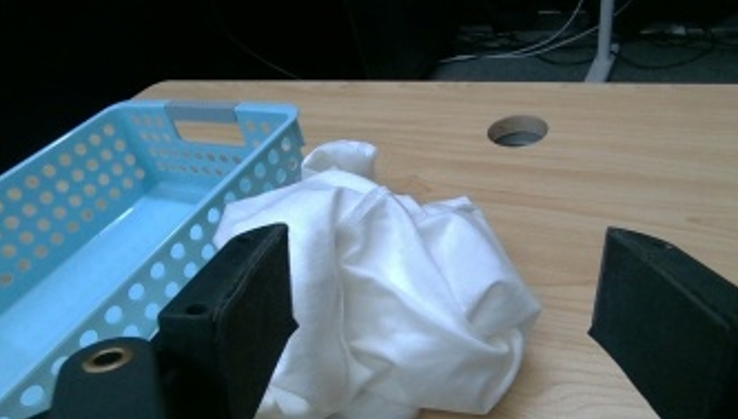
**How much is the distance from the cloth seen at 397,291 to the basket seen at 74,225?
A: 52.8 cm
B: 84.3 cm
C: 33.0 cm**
C

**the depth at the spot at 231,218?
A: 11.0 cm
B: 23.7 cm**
B

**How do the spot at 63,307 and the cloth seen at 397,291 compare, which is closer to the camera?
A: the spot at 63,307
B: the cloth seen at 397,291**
B

